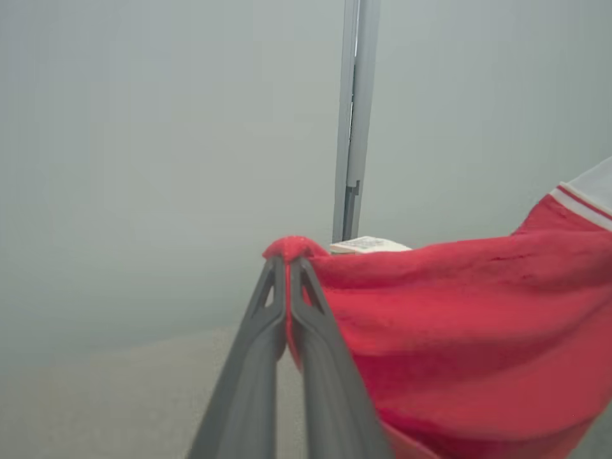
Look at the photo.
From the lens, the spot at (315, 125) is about 64 cm away.
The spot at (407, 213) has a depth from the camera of 81 cm.
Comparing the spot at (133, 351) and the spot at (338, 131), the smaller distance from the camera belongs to the spot at (133, 351).
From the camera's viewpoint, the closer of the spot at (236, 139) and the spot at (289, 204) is the spot at (236, 139).
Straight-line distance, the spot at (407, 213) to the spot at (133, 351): 67 cm.
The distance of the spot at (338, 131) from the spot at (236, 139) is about 22 cm.
